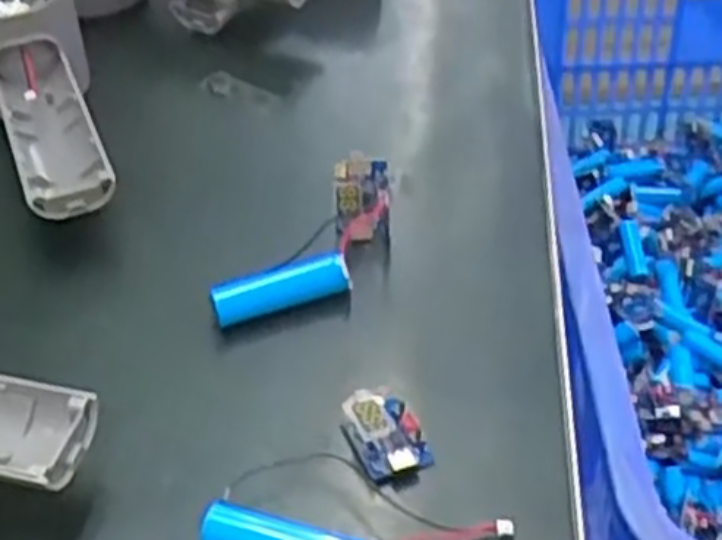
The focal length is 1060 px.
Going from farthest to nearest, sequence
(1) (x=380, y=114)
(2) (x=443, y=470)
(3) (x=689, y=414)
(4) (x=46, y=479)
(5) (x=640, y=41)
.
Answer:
(5) (x=640, y=41) → (3) (x=689, y=414) → (1) (x=380, y=114) → (2) (x=443, y=470) → (4) (x=46, y=479)

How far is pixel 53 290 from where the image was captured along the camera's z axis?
0.397 m

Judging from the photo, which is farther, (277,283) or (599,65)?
(599,65)

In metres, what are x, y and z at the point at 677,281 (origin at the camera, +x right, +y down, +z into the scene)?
(0.233, 0.009, 0.799)

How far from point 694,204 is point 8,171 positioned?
1.996ft

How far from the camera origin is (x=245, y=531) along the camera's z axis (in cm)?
30.5

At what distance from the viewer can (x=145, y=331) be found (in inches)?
15.51

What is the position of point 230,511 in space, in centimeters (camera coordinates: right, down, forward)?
(-3.8, 7.0, 30.9)

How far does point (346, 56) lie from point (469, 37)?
59mm

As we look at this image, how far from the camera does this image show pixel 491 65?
1.639ft

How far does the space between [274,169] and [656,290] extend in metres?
0.409

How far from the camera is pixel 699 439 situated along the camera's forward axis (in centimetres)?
68.8

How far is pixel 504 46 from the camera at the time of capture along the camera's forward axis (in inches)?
20.13

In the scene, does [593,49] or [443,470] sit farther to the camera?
[593,49]

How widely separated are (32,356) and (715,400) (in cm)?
46.6

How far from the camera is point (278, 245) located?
45.4 cm

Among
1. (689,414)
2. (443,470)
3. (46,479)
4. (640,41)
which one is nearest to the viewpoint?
(46,479)

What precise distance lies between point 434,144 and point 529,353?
0.127 m

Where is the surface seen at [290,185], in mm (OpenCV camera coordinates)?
(-31, -37, 466)

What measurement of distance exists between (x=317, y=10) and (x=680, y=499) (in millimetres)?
357

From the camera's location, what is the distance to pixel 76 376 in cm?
37.4

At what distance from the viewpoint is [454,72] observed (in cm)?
49.0

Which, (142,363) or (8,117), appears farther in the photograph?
(8,117)
